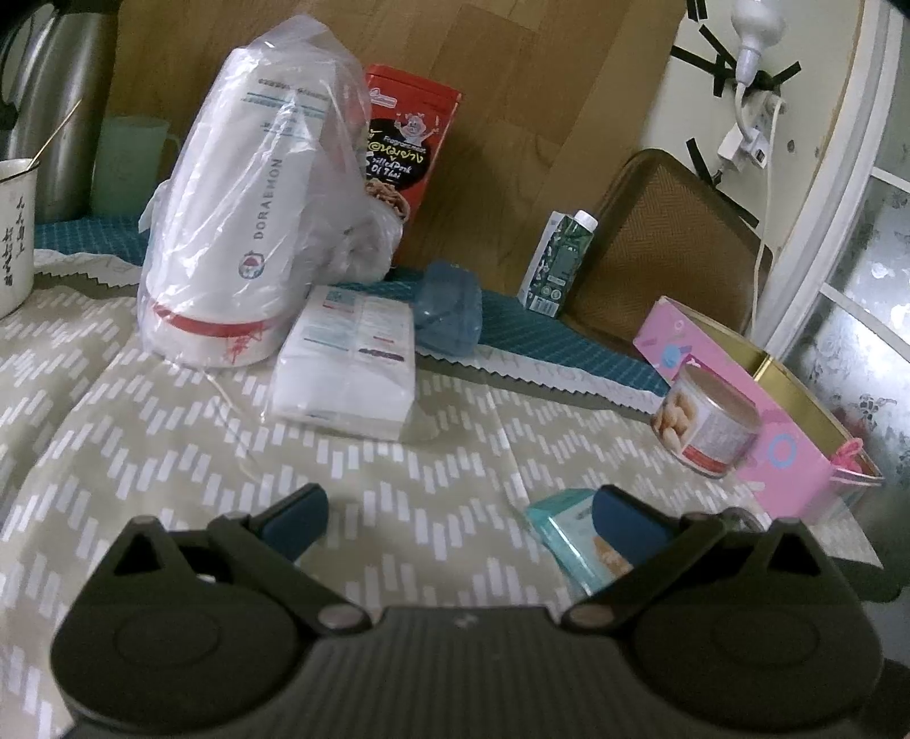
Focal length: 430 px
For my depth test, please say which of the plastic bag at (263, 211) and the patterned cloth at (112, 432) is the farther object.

The plastic bag.

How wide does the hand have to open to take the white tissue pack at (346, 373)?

5.9 cm.

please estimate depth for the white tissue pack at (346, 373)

16.7 cm.

